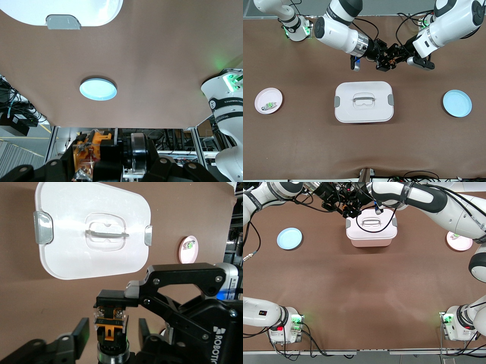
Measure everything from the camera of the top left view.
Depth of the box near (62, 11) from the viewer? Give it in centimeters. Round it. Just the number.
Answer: 28
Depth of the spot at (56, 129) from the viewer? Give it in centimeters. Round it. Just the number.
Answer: 125
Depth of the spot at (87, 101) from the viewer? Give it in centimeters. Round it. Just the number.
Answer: 88
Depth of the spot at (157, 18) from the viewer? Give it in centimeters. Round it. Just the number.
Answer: 45
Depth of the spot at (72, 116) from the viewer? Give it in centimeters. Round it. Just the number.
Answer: 108
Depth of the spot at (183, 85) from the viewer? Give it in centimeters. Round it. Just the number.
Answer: 74
